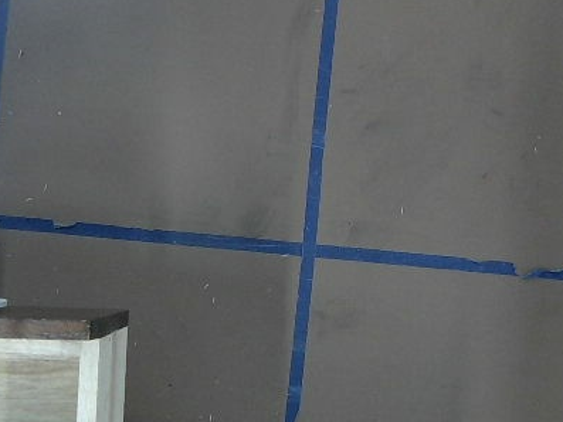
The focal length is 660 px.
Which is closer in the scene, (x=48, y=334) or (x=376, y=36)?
(x=48, y=334)

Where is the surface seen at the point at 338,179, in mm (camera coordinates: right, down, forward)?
(42, -23, 487)

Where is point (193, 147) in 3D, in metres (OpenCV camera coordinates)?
(-0.065, -0.046, 0.486)

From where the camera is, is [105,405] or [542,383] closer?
[105,405]

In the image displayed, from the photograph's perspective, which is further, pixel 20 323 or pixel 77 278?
pixel 77 278

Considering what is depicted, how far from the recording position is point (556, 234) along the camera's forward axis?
1.608 ft

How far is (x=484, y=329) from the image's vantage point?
486 millimetres

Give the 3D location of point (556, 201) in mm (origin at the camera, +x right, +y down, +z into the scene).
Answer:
(203, -7, 491)

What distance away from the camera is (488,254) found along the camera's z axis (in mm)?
488

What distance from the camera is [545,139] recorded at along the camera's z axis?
0.492 m

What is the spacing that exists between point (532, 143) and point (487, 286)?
0.364 ft

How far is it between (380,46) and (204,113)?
139 mm

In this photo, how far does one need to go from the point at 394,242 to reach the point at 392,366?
0.091 metres

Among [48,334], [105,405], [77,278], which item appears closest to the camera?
[48,334]

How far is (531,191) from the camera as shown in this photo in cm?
49.1

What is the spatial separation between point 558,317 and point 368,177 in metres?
0.175

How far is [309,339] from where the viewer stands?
19.02 inches

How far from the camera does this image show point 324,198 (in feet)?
1.597

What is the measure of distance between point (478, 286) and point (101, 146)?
0.297 meters

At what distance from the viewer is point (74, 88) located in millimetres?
485

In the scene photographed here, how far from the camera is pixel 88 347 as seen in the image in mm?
349

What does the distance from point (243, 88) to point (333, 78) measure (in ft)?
0.221

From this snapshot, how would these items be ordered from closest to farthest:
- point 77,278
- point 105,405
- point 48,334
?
point 48,334 → point 105,405 → point 77,278
